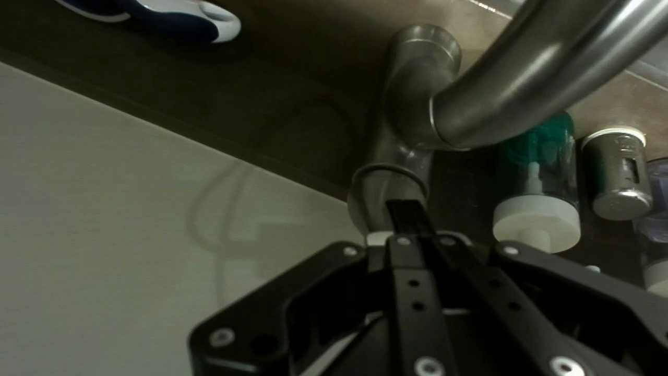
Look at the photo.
### Identify the one closer to the camera: the spot at column 648, row 243 or the handle at column 378, row 193.
the handle at column 378, row 193

### Distance between the spot at column 49, row 48 and the handle at column 378, row 193 please
[centimetres]
31.1 cm

### Tell me if the spot at column 644, row 230 is nearer to the camera than 50 cm.
yes

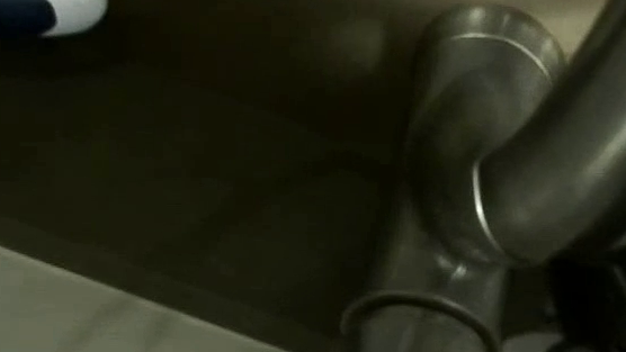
### Identify the one closer to the camera: the spot at column 611, row 219 or the spot at column 309, row 10.
the spot at column 611, row 219

### Distance between the spot at column 414, row 291 and the spot at column 611, row 219 please
[centimetres]
10.9 cm

### Tell me if the spot at column 104, row 244 is nearer to the camera than 50 cm.
yes

